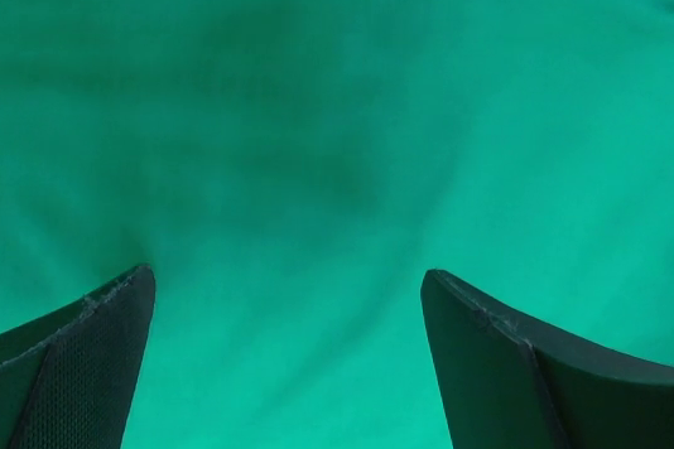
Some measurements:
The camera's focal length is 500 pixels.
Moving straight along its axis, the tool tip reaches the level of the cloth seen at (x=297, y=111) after 3.3 centimetres.
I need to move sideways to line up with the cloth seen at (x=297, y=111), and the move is 0.2 centimetres to the right.
